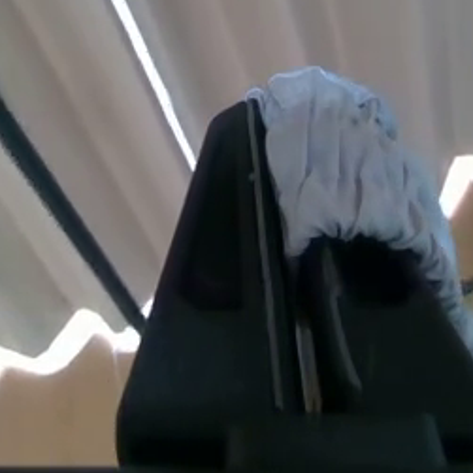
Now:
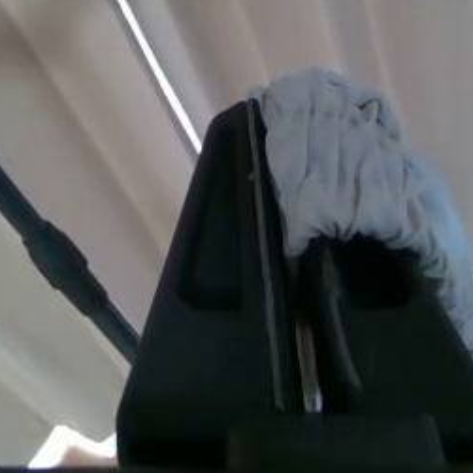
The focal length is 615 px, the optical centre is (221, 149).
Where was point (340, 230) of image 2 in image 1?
on the gripper
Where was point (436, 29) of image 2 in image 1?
out of view
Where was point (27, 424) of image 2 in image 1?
out of view
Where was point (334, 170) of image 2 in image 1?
on the gripper
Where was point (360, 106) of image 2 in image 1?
on the gripper
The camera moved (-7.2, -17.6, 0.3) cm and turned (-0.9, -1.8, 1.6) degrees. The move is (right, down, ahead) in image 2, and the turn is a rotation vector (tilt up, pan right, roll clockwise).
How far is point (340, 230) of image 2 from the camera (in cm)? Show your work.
Match in image 1: it moves with the camera, so can't triangulate
Depth by eye ≈ 8.5 cm
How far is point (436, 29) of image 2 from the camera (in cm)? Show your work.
Match in image 1: out of view, so can't triangulate
Depth by eye ≈ 78.2 cm
